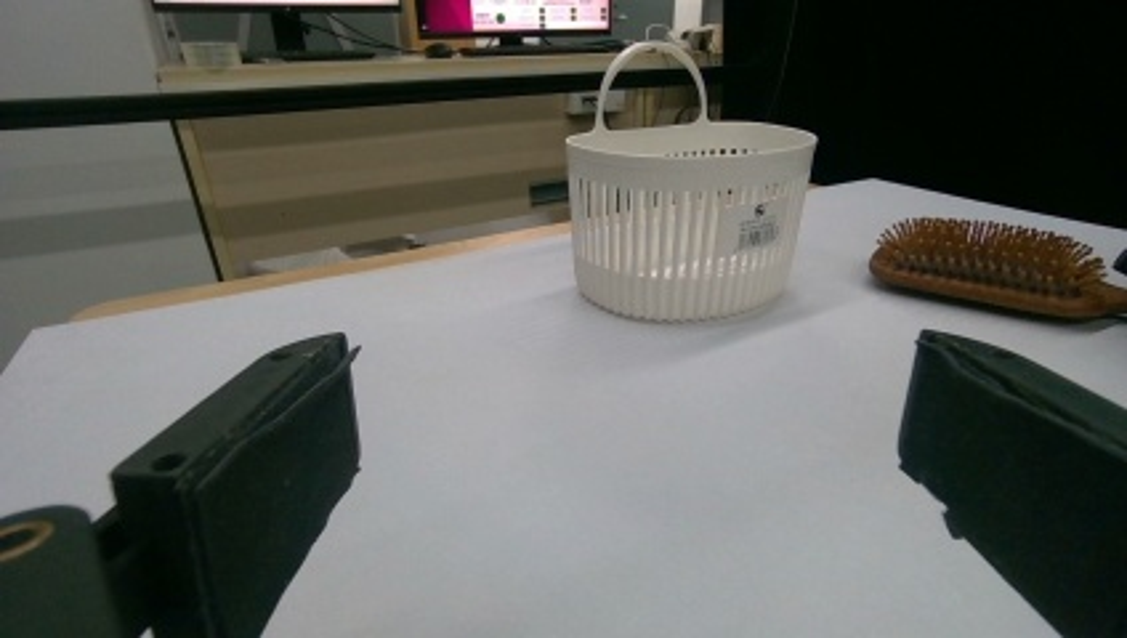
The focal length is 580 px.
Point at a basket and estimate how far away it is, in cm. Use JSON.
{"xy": [689, 219], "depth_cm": 31.9}
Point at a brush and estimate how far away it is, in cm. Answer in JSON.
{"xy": [992, 259], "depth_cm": 35.9}
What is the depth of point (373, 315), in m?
0.377
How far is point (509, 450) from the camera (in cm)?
24.9
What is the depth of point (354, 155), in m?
1.376
